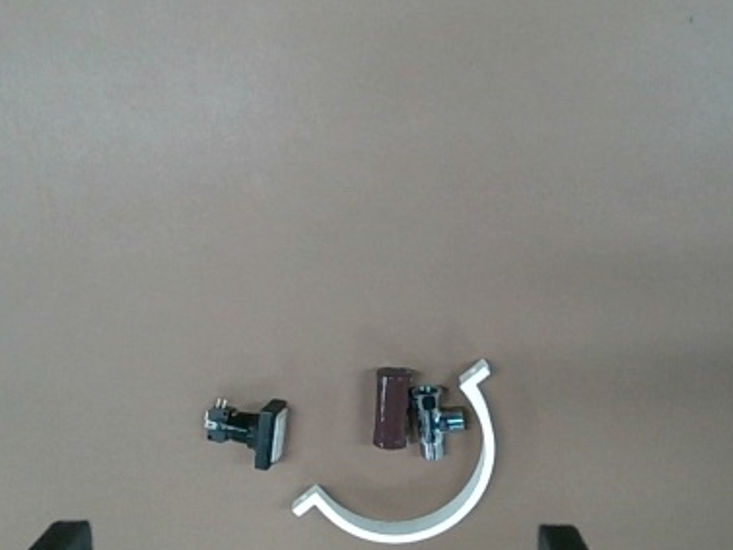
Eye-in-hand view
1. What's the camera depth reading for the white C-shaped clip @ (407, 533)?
0.616 m
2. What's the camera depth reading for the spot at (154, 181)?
0.598 m
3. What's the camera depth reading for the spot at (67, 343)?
0.620 m
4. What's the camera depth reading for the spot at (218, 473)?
0.632 m
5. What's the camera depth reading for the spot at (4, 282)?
0.614 m
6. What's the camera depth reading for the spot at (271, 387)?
0.620 m
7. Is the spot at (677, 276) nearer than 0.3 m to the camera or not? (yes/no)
No
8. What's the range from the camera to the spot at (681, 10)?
0.566 m
